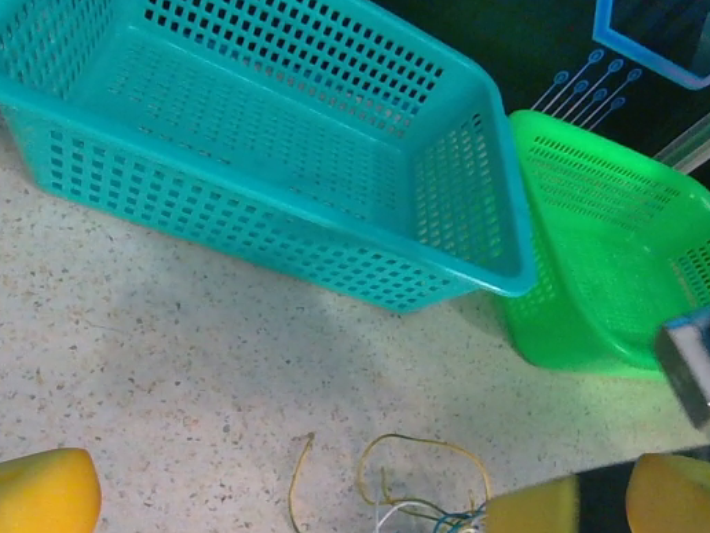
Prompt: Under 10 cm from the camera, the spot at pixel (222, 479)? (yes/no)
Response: No.

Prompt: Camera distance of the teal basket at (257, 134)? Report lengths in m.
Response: 0.453 m.

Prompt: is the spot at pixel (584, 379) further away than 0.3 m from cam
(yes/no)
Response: Yes.

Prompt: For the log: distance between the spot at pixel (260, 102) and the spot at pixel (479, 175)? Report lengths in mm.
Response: 201 mm.

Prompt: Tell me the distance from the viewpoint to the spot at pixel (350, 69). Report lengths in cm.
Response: 48.8 cm.

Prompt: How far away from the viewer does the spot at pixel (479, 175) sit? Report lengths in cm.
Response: 44.1 cm.

